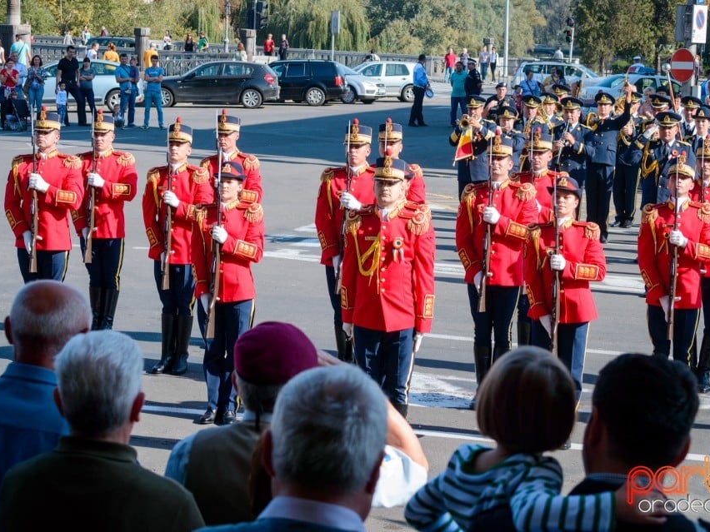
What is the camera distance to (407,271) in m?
7.82

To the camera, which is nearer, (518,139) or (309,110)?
(518,139)

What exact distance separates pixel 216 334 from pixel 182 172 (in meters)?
1.99

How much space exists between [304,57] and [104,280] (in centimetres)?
4266

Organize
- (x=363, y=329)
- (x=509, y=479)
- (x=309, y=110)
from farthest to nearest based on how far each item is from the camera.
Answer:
1. (x=309, y=110)
2. (x=363, y=329)
3. (x=509, y=479)

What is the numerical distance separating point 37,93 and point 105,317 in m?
19.8

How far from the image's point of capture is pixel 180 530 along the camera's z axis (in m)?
3.32

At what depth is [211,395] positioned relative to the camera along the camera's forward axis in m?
8.24

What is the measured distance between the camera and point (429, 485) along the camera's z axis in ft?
11.6

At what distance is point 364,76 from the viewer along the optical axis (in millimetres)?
39686

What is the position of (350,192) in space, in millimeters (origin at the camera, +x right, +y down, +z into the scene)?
(-39, -624, 9735)

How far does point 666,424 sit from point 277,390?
1.23m

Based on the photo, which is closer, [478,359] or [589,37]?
[478,359]

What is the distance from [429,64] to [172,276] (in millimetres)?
55087

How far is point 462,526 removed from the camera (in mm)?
3482

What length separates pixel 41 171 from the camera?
10.2 m

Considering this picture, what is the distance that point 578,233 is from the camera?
8.09 m

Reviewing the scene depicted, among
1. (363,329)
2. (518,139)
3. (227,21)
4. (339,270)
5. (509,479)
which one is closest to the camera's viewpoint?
(509,479)

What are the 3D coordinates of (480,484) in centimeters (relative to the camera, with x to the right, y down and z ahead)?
(37, 64, 336)

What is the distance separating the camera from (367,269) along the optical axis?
783 cm

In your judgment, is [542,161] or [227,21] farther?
[227,21]

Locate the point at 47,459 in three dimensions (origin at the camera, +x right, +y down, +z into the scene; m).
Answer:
(-0.91, 0.58, 3.41)

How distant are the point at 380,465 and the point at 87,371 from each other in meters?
1.00
